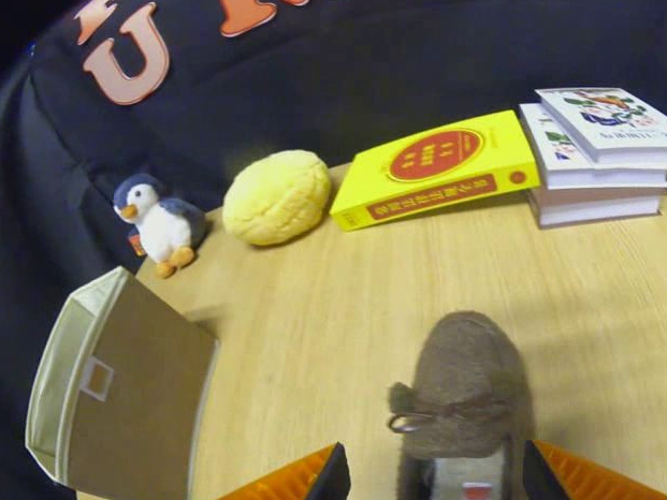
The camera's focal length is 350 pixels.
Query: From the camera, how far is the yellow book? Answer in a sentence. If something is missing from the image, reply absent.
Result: The camera is 38.9 centimetres from the yellow book.
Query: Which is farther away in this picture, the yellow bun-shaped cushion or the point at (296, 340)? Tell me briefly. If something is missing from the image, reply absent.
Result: Looks like the yellow bun-shaped cushion.
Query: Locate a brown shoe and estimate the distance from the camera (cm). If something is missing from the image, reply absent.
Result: (461, 412), 16.0 centimetres
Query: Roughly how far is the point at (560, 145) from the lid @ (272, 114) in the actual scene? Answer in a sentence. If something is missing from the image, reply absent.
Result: absent
